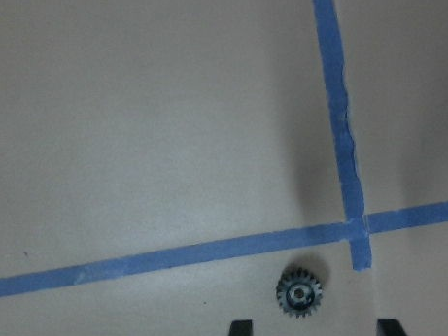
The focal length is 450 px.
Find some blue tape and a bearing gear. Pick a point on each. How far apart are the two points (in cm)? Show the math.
Blue tape: pixel (338, 98), depth ≈ 20.3 cm
Bearing gear: pixel (299, 287), depth ≈ 22.1 cm
Gap across the image ≈ 9.1 cm
Depth gap = 22.1 - 20.3 = 1.8 cm
Straight-line distance = √(gap across the image² + depth gap²) = √(9.1² + 1.8²) = 9.3 cm
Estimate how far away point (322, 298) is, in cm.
22.6
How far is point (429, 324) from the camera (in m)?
0.228
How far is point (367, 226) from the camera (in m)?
0.217
